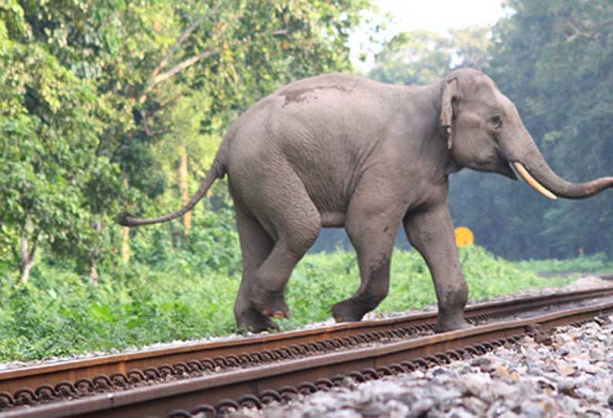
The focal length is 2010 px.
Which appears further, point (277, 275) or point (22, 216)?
point (22, 216)

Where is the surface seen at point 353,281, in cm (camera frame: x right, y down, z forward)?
(100, 156, 4319)

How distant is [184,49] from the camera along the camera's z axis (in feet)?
153

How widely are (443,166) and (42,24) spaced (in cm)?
1585

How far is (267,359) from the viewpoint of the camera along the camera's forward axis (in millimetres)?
13289

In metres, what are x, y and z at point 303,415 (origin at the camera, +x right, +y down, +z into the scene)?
(-0.01, 0.72, 7.04)

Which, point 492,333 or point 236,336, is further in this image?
point 236,336

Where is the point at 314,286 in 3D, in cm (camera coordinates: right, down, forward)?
(14, 131, 3400)

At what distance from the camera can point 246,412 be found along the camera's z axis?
7.52 meters

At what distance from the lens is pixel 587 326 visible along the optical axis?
15.5 metres

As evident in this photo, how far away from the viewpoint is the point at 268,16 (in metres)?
45.6

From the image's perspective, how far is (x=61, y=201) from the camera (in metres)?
28.2

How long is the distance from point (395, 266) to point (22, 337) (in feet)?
134

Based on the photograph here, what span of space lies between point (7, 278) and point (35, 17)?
4.16 meters

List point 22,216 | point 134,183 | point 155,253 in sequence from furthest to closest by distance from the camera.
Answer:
1. point 155,253
2. point 134,183
3. point 22,216

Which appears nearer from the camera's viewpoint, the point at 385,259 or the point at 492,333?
the point at 492,333

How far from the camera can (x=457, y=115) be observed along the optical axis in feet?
55.5

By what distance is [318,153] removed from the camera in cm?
1733

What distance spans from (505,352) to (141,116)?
36978 mm

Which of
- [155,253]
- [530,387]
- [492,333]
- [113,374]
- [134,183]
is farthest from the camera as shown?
[155,253]

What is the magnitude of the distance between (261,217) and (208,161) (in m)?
54.0

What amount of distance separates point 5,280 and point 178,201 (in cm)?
2665

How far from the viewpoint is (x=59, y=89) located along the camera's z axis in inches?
1128
